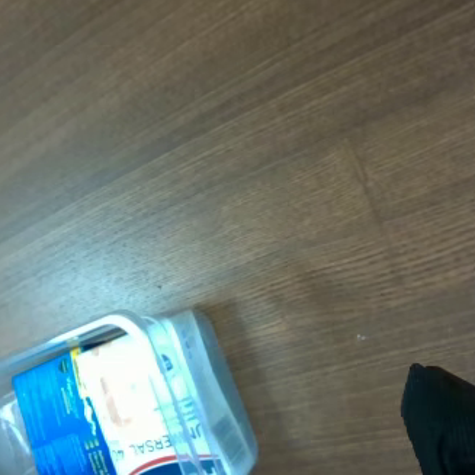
Q: Is the container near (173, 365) less than 100 millimetres from the gripper's fingertips? True or false?
A: false
